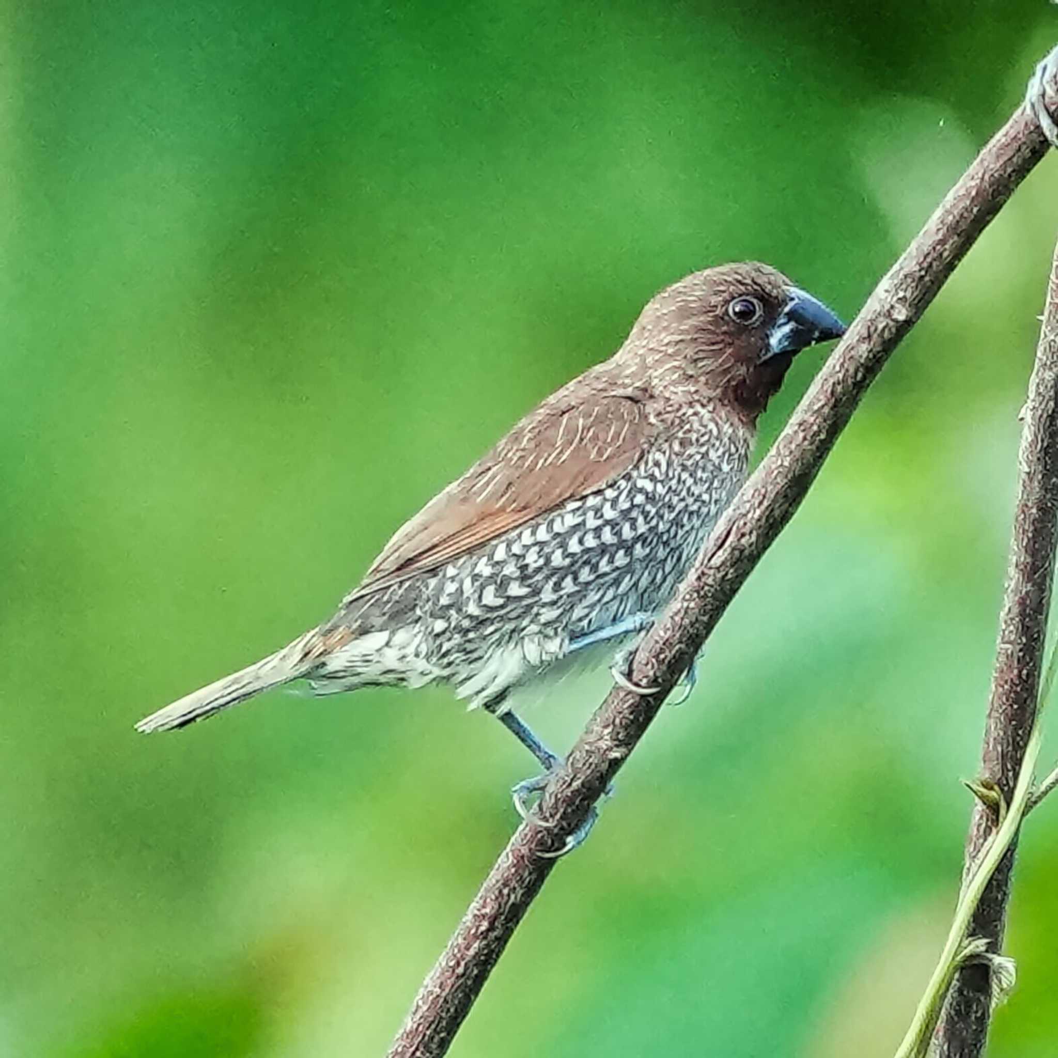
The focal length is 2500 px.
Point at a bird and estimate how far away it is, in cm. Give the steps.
Position in the image: (565, 516)
Edge pixels: (142, 728), (824, 305)
Apparent size = √((824 − 142)² + (728 − 305)²) = 803 px
Actual size ≈ 11.0 cm
Depth = focal length × actual size ÷ apparent size = 2500 × 11.0 ÷ 803 = 34.2 cm
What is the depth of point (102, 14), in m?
0.352
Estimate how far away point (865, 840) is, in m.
0.348
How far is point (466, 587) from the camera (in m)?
0.342
